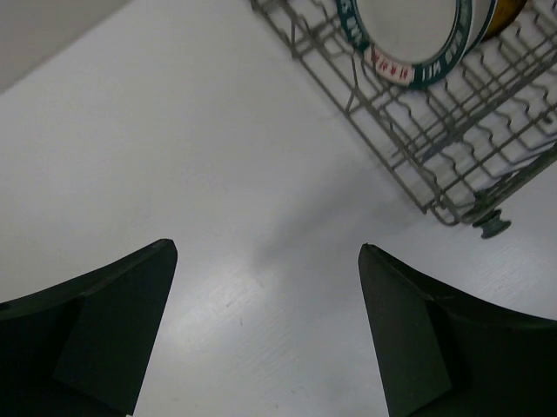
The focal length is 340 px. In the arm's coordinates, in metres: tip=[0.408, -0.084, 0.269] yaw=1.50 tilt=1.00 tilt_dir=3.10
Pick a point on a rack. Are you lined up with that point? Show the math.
Rack: pixel (461, 142)
Where the gripper would land if lowered straight down: (282, 251)
Error right in the image ~ 0.217 m
Error up in the image ~ 0.133 m
Image right, in the arm's axes = (cos(yaw), sin(yaw)) = (cos(1.50), sin(1.50)) = (0.071, 0.997)
Image up, in the arm's axes = (-sin(yaw), cos(yaw)) = (-0.997, 0.071)
Move = error right * image right + error up * image up = 0.217 * (0.071, 0.997) + 0.133 * (-0.997, 0.071) = (-0.117, 0.226) m
Goal = tip + move = (0.408, -0.084) + (-0.117, 0.226) = (0.291, 0.142) m
Length of the move = sqrt((-0.117)**2 + 0.226**2) = 0.254 m
Lined up (within 0.02 m)? 0.254 >= 0.02, so no
